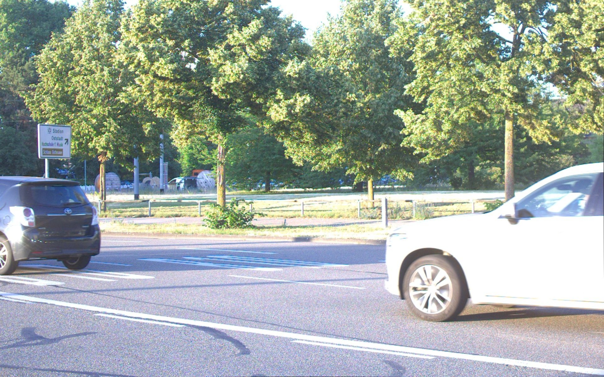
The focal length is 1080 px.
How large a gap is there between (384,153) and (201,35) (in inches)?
347

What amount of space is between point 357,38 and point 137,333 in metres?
30.1

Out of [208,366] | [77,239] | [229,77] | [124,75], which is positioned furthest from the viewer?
[124,75]

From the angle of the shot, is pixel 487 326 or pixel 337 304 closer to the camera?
pixel 487 326

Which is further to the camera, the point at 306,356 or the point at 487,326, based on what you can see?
the point at 487,326

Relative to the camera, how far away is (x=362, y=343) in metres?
10.3

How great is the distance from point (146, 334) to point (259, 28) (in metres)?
22.3

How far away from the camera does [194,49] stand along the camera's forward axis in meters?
32.2

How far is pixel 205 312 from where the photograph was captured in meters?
12.5

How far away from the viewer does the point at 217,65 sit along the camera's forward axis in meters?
32.4

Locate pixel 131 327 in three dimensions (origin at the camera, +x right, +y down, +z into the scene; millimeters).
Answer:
(-1749, 1472, 11154)

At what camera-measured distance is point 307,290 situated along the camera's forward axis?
1514 cm

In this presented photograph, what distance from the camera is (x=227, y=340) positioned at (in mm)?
10402

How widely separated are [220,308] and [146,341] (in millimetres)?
2711

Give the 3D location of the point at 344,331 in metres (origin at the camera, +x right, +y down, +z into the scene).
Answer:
(0.45, 1.48, 10.90)

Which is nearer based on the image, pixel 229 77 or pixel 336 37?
pixel 229 77

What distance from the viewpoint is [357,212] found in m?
40.3

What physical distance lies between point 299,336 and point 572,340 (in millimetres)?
2664

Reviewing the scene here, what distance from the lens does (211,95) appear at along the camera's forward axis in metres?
33.4

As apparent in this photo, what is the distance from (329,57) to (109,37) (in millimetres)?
12249

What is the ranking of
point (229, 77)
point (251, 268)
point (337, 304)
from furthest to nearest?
1. point (229, 77)
2. point (251, 268)
3. point (337, 304)

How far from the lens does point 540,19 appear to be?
24942mm

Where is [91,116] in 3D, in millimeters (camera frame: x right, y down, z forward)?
(-8651, -2814, 44749)
